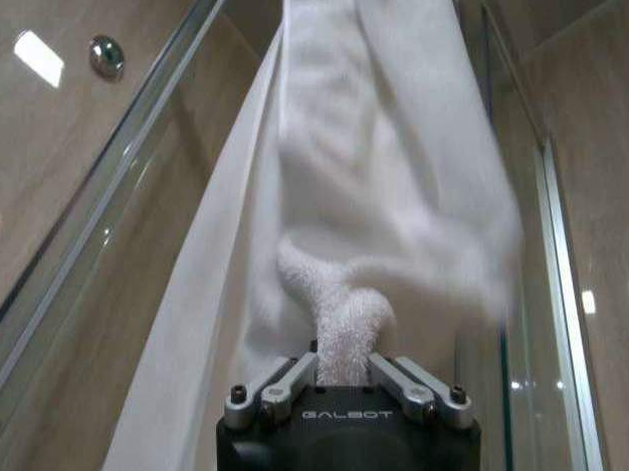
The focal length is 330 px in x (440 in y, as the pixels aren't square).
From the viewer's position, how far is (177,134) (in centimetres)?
108.9

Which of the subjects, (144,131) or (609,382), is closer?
(144,131)

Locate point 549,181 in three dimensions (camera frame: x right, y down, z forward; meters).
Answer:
(0.620, -0.107, 0.846)

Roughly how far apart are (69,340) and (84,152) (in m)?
0.374

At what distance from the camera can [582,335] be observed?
0.667 metres

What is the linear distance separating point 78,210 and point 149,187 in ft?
1.752

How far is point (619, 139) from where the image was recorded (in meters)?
0.808

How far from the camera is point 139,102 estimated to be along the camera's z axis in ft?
1.960

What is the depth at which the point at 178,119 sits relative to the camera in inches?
43.43

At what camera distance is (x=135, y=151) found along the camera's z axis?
52.4 cm

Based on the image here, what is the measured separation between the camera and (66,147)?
2.821 ft

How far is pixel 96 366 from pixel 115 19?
78.5 centimetres

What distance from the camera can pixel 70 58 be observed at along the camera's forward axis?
0.916m

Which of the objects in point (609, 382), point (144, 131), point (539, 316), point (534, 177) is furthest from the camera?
point (534, 177)

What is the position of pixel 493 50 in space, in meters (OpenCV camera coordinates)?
(0.393, -0.303, 0.707)

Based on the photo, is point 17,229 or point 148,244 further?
point 148,244

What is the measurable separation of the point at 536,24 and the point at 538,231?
59.7cm

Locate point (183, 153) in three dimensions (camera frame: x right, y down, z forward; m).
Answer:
(-0.435, -0.206, 1.092)

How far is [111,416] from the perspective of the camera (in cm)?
80.1

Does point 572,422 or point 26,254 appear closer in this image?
point 572,422

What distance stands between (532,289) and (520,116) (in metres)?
0.348

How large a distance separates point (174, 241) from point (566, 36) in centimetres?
134.3

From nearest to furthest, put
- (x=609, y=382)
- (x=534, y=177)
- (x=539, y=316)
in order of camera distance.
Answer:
(x=609, y=382) → (x=539, y=316) → (x=534, y=177)
